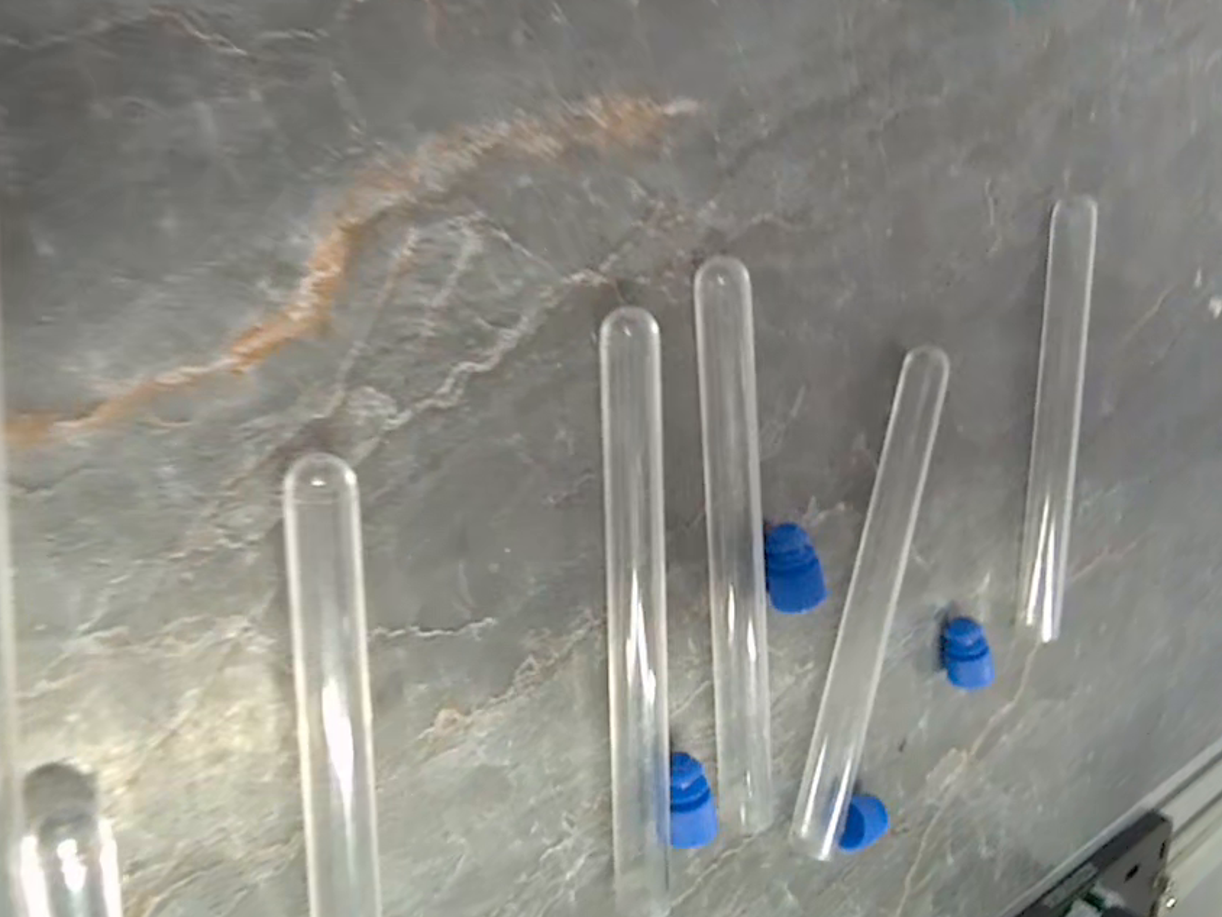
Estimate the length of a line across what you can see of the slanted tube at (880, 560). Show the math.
Real size ≈ 15.1 cm
Edge pixels: (810, 854), (932, 347)
Size in pixels = √((932 − 810)² + (854 − 347)²) = 521 px
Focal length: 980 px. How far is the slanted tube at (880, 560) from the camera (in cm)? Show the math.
Depth = focal length × real size / size in pixels = 980 × 15.1 / 521 = 28.4 cm
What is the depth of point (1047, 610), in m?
0.362
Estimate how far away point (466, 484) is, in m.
0.207
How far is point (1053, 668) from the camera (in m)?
0.398
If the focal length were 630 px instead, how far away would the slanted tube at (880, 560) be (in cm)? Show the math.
Depth = focal length × real size / size in pixels = 630 × 15.1 / 521 = 18.3 cm
